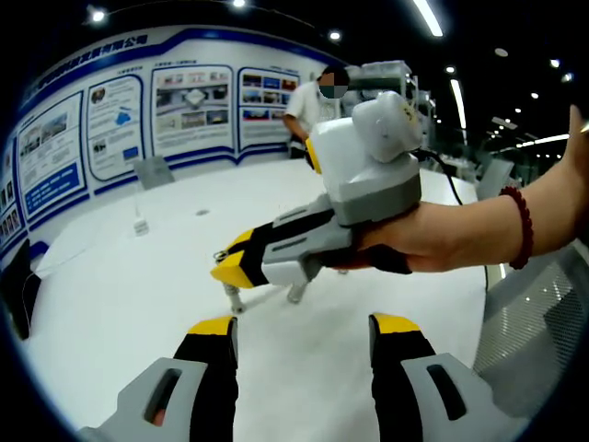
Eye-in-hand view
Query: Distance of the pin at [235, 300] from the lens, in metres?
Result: Around 0.194 metres.
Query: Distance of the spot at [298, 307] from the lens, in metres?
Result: Around 0.214 metres.
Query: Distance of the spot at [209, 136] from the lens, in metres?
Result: Around 1.860 metres.
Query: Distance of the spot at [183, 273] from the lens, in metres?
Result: Around 0.255 metres.
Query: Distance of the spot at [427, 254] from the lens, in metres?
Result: Around 0.116 metres.
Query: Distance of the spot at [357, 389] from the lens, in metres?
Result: Around 0.120 metres.
